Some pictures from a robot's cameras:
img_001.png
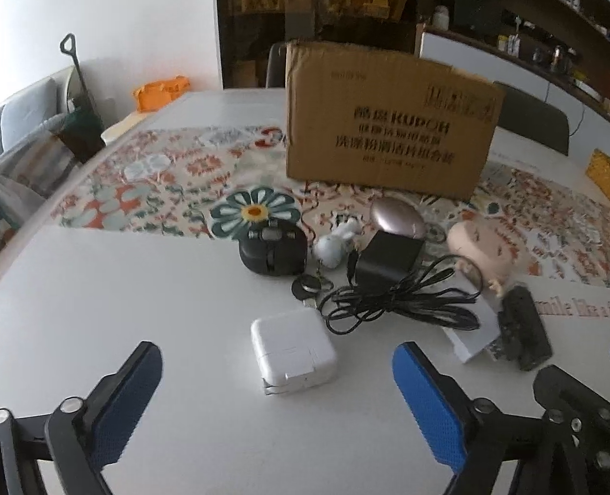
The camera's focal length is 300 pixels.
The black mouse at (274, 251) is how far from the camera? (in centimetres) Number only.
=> 21.8
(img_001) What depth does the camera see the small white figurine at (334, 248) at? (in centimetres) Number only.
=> 22.6
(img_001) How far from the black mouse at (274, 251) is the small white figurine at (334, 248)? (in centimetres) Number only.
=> 4.6
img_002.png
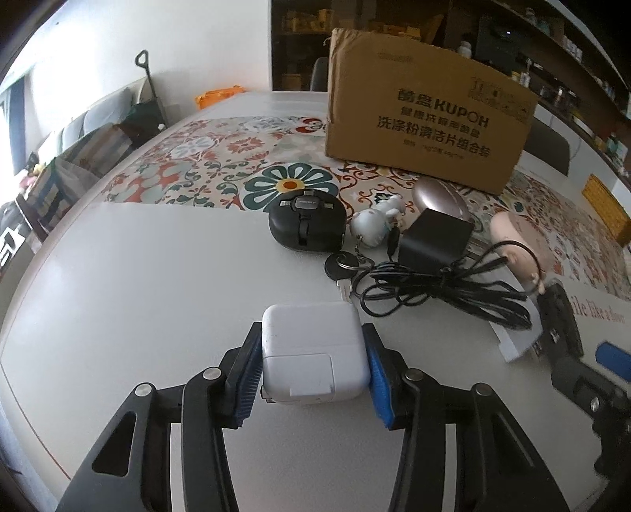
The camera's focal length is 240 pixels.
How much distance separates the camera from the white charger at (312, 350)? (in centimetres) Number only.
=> 9.2
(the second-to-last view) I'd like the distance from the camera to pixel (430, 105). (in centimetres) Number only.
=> 25.5
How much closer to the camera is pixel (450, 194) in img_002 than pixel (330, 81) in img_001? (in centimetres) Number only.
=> 6.9
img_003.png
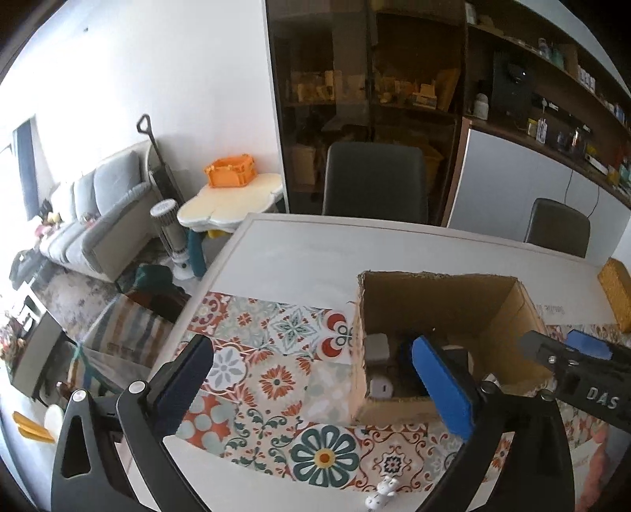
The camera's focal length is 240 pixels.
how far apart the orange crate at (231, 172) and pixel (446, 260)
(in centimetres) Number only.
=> 129.1
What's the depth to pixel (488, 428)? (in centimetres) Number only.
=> 4.5
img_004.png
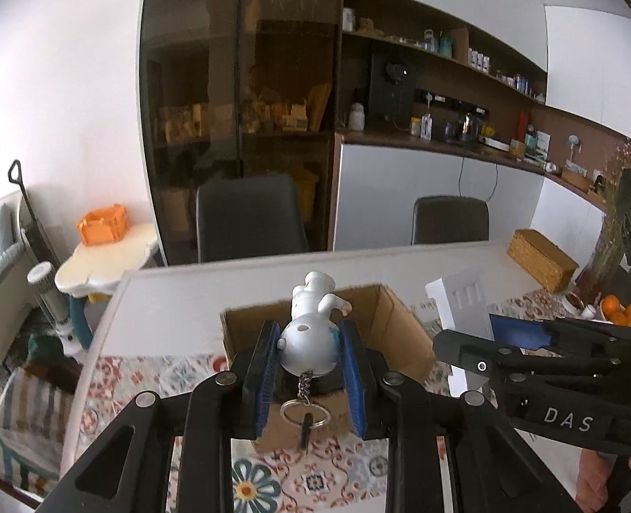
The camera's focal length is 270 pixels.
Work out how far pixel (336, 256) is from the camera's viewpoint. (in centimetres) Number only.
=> 73.7
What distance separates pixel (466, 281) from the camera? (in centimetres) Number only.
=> 14.9
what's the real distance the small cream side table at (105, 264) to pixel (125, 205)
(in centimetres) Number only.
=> 46.5
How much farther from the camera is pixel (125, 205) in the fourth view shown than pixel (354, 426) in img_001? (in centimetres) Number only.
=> 117.5
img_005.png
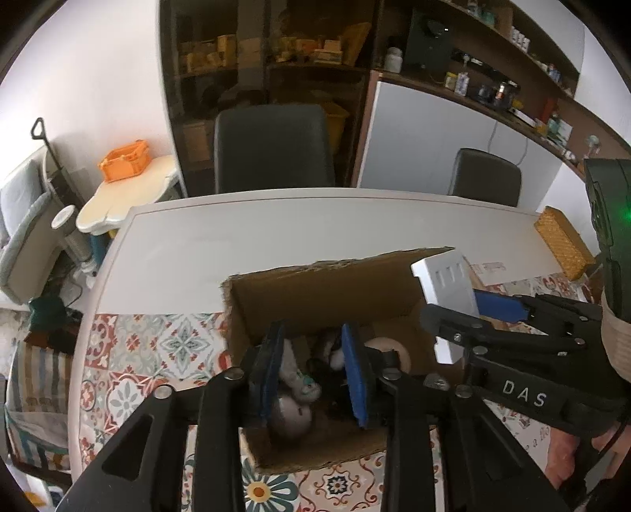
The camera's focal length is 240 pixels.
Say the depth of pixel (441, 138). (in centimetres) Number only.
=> 85.5
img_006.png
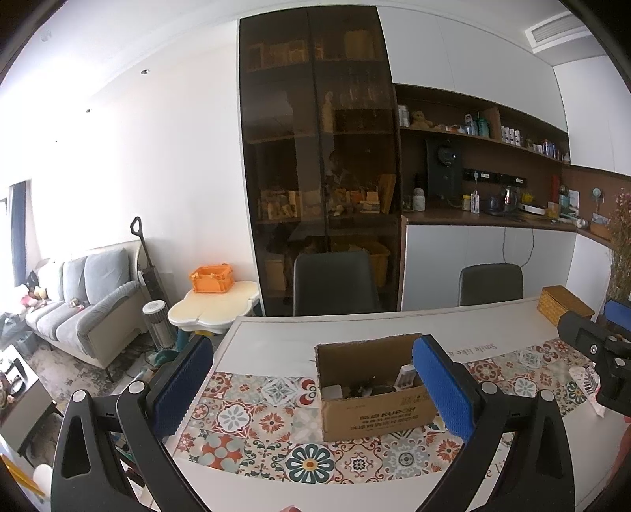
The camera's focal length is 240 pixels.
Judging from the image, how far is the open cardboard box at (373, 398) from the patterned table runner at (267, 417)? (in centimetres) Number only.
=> 26.5
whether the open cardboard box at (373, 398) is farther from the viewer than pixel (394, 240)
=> no
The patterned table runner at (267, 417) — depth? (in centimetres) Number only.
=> 46.2
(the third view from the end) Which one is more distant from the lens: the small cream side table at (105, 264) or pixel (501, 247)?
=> small cream side table at (105, 264)
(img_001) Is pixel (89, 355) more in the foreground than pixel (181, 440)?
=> no
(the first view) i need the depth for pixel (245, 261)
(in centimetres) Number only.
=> 22.4
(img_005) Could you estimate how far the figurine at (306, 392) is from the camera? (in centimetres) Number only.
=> 23.4
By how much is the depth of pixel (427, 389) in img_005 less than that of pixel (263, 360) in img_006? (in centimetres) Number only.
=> 58.0
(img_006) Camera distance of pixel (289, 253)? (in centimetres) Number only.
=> 144.1
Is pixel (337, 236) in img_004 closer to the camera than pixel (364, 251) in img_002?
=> no
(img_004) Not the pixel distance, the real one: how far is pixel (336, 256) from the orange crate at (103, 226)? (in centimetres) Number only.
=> 128.4
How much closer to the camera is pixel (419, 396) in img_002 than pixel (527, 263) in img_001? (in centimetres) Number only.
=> 20.1
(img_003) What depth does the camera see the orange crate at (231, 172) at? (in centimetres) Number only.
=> 133.5
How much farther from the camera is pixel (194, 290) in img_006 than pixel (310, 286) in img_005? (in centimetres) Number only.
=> 144.4
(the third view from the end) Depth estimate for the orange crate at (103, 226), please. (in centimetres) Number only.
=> 113.5
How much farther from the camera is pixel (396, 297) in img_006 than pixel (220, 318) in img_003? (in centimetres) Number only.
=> 99.5
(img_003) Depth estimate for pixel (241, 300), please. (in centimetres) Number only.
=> 45.1
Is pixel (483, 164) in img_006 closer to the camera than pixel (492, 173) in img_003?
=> no
